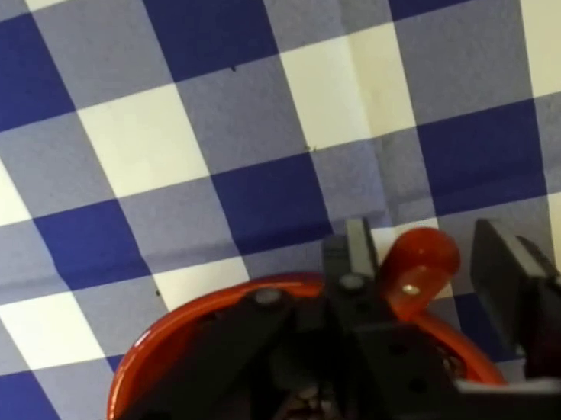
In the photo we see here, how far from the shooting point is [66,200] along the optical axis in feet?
0.849

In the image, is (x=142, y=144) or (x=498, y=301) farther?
(x=142, y=144)

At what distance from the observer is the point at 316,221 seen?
24.5 centimetres

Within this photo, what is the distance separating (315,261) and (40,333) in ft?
0.496

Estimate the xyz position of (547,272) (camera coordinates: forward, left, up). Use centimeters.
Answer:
(13.0, -6.4, -1.5)

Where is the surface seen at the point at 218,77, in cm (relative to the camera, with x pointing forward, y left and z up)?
(22.3, 2.4, 5.3)

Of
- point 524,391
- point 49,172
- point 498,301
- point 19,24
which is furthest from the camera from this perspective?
point 49,172

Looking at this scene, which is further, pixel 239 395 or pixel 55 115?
pixel 55 115

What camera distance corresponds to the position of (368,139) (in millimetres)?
224

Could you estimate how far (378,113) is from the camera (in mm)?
219

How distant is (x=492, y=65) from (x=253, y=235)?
123 millimetres

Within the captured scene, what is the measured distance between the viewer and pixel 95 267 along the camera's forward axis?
0.899 feet

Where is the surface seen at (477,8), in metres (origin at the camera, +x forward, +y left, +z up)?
(0.196, -0.071, 0.073)

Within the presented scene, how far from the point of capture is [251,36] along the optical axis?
21.3 cm

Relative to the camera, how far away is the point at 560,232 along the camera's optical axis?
229 millimetres

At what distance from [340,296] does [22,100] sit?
0.179 metres

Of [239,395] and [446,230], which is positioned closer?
[239,395]

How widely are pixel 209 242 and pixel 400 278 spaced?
4.88 inches

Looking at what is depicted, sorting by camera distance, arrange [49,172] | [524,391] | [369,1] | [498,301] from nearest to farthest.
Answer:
1. [524,391]
2. [498,301]
3. [369,1]
4. [49,172]

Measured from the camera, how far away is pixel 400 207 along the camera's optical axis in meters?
0.235

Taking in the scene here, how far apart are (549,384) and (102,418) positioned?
0.278 meters

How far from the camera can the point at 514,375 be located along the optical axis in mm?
259
